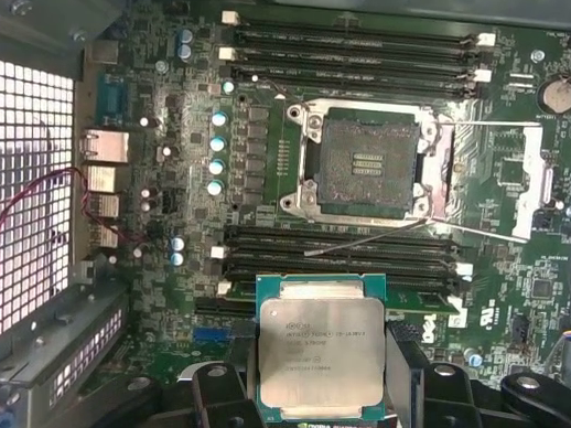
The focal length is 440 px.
Exceeds 8 inches in width: the open dark socket at <368, 166>? True or false? false
Which of these two is further from the camera: the open dark socket at <368, 166>, the cpu at <318, 345>? open dark socket
